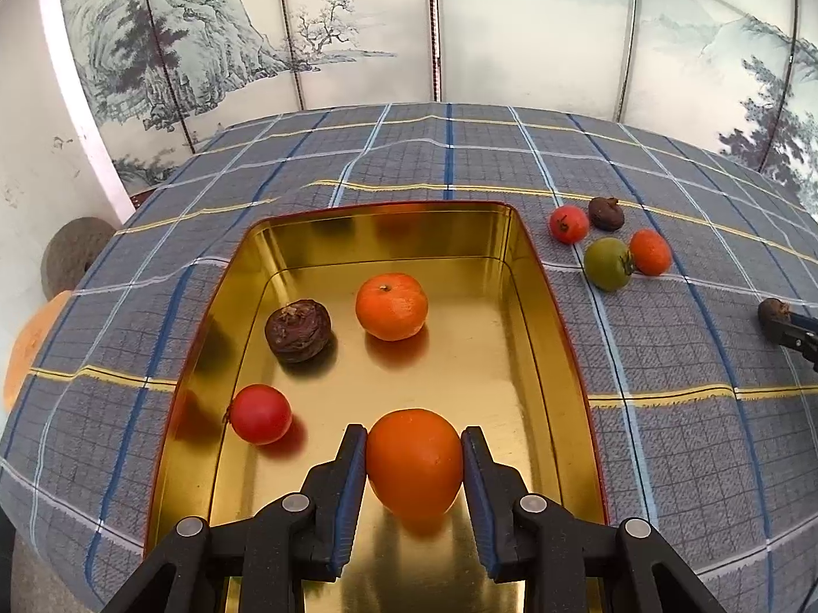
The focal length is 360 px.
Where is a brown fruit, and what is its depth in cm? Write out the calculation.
Position in the image: (299, 330)
Opposite edges: (287, 304), (311, 357)
Span in pixels = √((311 - 287)² + (357 - 304)²) = 58 px
Physical span ≈ 3.4 cm
Distance from the camera = focal length × physical span / span in pixels = 360 × 3.4 / 58 = 21.1 cm
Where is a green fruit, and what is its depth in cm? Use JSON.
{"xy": [608, 262], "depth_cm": 20.8}
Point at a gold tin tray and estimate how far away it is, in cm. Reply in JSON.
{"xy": [415, 605], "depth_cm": 12.7}
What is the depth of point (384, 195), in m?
0.313
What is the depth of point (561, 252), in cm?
25.5
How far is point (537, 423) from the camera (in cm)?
17.5
